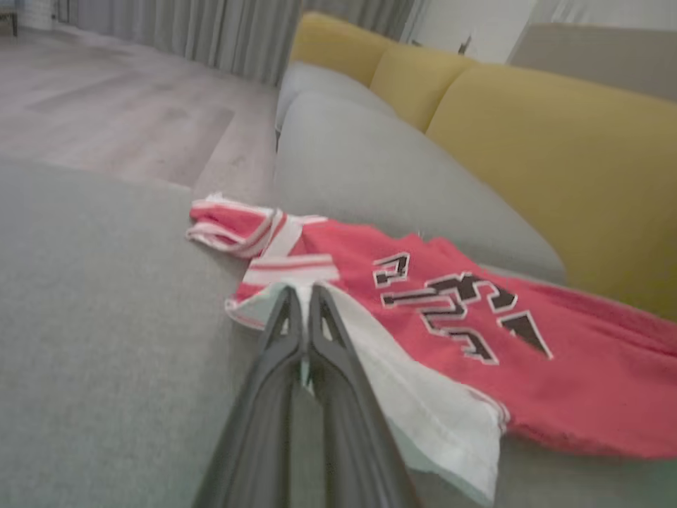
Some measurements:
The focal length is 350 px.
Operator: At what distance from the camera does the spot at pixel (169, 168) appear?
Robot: 46.7 in
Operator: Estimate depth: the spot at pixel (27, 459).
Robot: 4.5 in
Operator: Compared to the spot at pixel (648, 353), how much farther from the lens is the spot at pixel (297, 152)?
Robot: 20.6 in
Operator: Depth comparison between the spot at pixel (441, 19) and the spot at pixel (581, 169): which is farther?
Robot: the spot at pixel (441, 19)
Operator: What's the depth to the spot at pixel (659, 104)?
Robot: 29.2 in
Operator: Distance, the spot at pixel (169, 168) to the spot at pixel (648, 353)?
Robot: 51.1 in
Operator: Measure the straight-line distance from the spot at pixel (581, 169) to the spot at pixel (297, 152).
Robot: 24.8 in
